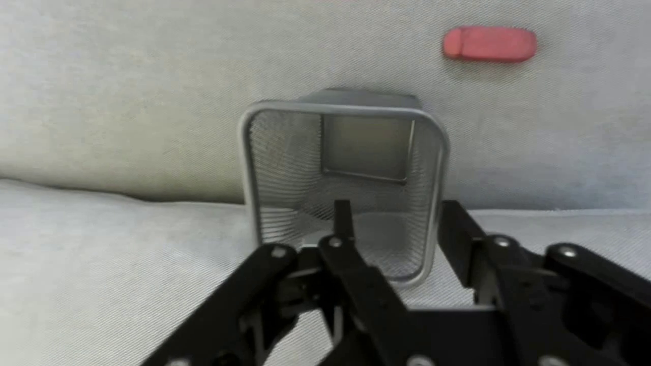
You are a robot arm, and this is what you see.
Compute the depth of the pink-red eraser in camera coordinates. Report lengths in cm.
Approximately 25.4 cm.

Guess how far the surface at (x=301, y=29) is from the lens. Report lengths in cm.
Approximately 27.8 cm.

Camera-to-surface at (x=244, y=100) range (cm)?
Approximately 29.4 cm.

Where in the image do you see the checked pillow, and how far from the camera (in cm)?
No checked pillow in view, so I can't say.

